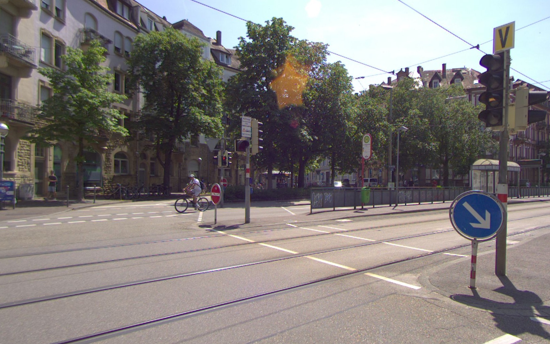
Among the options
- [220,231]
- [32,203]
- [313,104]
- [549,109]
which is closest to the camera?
[220,231]

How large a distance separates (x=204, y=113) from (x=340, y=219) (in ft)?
75.6

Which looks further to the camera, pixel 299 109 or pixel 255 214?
pixel 299 109

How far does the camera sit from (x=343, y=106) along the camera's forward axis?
27.3 meters

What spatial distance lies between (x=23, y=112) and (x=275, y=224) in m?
19.6

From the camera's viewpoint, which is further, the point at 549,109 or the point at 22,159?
the point at 549,109

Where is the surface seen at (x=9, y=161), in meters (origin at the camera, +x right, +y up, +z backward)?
(-15.79, 0.60, -20.06)

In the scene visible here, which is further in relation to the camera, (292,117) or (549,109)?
(549,109)

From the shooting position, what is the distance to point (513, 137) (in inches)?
2158

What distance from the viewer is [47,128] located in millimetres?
19482

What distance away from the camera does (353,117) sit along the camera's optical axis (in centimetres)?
2904

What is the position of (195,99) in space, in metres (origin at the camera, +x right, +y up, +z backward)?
(-6.84, 6.03, -28.89)

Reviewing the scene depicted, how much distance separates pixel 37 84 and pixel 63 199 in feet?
26.5

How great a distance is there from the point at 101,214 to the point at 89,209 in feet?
8.69

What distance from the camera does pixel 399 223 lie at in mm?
10872

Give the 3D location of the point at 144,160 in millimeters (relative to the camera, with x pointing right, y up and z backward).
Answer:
(-13100, 1125, -33666)

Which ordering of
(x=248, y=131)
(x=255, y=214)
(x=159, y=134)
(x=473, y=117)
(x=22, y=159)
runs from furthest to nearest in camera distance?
(x=473, y=117), (x=159, y=134), (x=22, y=159), (x=255, y=214), (x=248, y=131)

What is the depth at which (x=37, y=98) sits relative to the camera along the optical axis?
22.1 meters

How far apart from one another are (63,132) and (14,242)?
14404 millimetres

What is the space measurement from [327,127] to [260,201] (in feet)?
31.6

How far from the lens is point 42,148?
74.8 ft

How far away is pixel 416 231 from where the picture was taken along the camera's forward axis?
9.24 m

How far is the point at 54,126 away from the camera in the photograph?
20.0 meters
